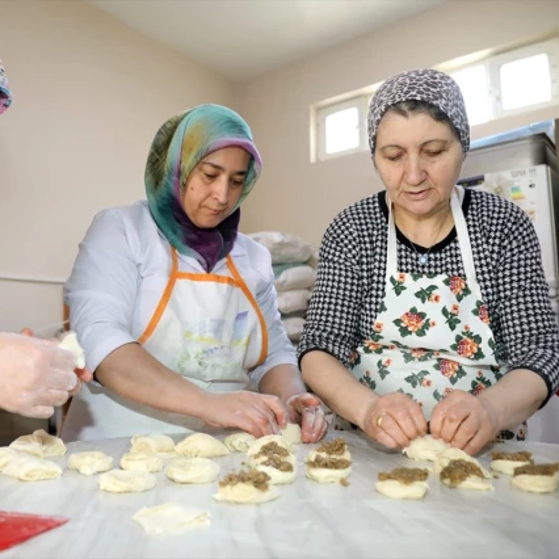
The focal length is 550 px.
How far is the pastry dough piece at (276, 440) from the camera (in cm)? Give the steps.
Endpoints: (247, 450), (294, 446)
Actual span ≈ 9.2 cm
Span in pixels = √((294 - 247)² + (450 - 446)²) = 47 px
Depth = focal length × actual span / span in pixels = 550 × 9.2 / 47 = 107.7 cm
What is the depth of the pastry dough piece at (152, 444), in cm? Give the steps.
Endpoints: (130, 443), (175, 444)
Actual span ≈ 9.1 cm
Span in pixels = √((175 - 130)² + (444 - 443)²) = 45 px
Depth = focal length × actual span / span in pixels = 550 × 9.1 / 45 = 111.2 cm
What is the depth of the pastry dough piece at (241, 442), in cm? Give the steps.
Endpoints: (223, 440), (252, 443)
Actual span ≈ 6.3 cm
Span in pixels = √((252 - 223)² + (443 - 440)²) = 29 px
Depth = focal length × actual span / span in pixels = 550 × 6.3 / 29 = 119.5 cm
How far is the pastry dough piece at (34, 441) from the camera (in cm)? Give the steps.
Endpoints: (17, 438), (65, 452)
Actual span ≈ 9.9 cm
Span in pixels = √((65 - 17)² + (452 - 438)²) = 50 px
Depth = focal length × actual span / span in pixels = 550 × 9.9 / 50 = 108.9 cm
